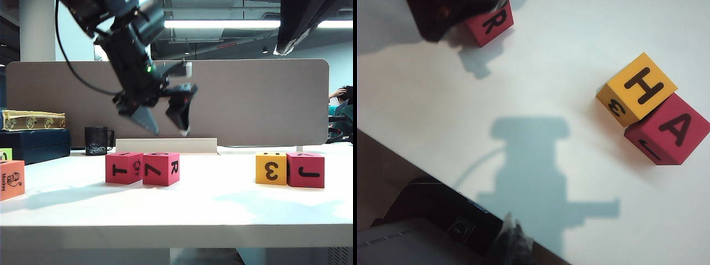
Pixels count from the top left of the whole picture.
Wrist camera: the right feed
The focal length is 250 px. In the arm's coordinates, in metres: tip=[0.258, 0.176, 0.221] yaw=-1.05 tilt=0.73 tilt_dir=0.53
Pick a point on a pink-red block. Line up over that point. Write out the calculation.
Pink-red block: at (668, 130)
Where the gripper would land: (532, 195)
Error right in the picture ~ 0.132 m
Error up in the picture ~ 0.067 m
Picture right, in the arm's axes = (cos(yaw), sin(yaw)) = (cos(-1.05), sin(-1.05)) = (0.498, -0.867)
Picture up, in the arm's axes = (-sin(yaw), cos(yaw)) = (0.867, 0.498)
Move = error right * picture right + error up * picture up = 0.132 * (0.498, -0.867) + 0.067 * (0.867, 0.498) = (0.124, -0.081) m
New position = tip + move = (0.258, 0.176) + (0.124, -0.081) = (0.382, 0.095) m
Length of the move = sqrt(0.124**2 + (-0.081)**2) = 0.148 m
Lined up to begin with (within 0.02 m)? 0.148 >= 0.02, so no
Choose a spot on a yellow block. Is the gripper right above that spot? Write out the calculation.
Yellow block: at (638, 88)
Where the gripper would land: (532, 195)
Error right in the picture ~ 0.104 m
Error up in the picture ~ 0.107 m
Picture right, in the arm's axes = (cos(yaw), sin(yaw)) = (cos(-1.05), sin(-1.05)) = (0.498, -0.867)
Picture up, in the arm's axes = (-sin(yaw), cos(yaw)) = (0.867, 0.498)
Move = error right * picture right + error up * picture up = 0.104 * (0.498, -0.867) + 0.107 * (0.867, 0.498) = (0.145, -0.037) m
New position = tip + move = (0.258, 0.176) + (0.145, -0.037) = (0.403, 0.139) m
Length of the move = sqrt(0.145**2 + (-0.037)**2) = 0.150 m
Lined up (within 0.02 m)? 0.150 >= 0.02, so no
